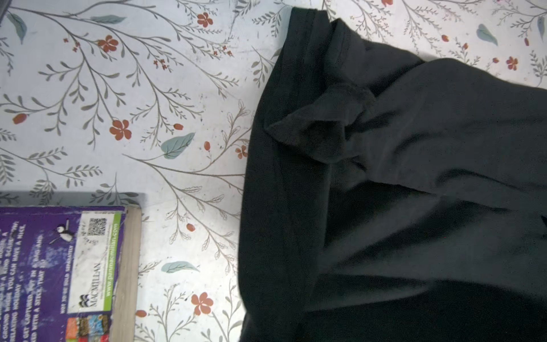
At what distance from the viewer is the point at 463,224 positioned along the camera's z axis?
0.193 metres

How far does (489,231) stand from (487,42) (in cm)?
20.6

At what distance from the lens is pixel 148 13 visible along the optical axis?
0.183 meters

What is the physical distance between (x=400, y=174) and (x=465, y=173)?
7.3 centimetres

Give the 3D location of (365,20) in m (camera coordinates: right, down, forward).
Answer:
(0.101, -0.154, 0.211)

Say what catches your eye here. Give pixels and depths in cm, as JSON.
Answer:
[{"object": "purple paperback", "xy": [59, 266], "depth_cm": 14.0}]

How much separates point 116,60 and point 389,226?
295 millimetres

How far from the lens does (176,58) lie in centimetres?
18.3

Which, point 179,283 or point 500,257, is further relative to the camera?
point 500,257

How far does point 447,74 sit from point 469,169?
0.097 m

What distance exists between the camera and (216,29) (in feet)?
0.623

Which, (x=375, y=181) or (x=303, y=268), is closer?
(x=303, y=268)

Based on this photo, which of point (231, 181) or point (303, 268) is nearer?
point (303, 268)

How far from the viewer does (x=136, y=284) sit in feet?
0.538

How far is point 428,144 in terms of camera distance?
0.196 metres

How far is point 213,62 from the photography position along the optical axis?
0.188 m

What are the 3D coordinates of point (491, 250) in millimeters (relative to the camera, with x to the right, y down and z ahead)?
(223, 76, 195)

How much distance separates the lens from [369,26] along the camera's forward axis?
0.211m
